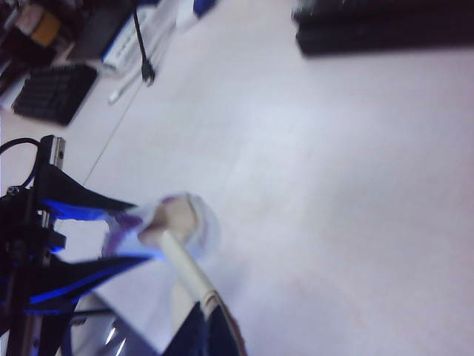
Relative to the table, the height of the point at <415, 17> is 0.028 m.
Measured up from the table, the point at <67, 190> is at 0.138 m.
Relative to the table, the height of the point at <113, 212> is 0.111 m.
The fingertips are 0.164 m off the table.
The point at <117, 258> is 0.106 m above the table.
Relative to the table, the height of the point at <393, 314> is 0.000 m.
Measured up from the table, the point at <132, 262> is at 0.098 m.
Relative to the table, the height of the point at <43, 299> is 0.129 m.
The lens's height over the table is 0.242 m.
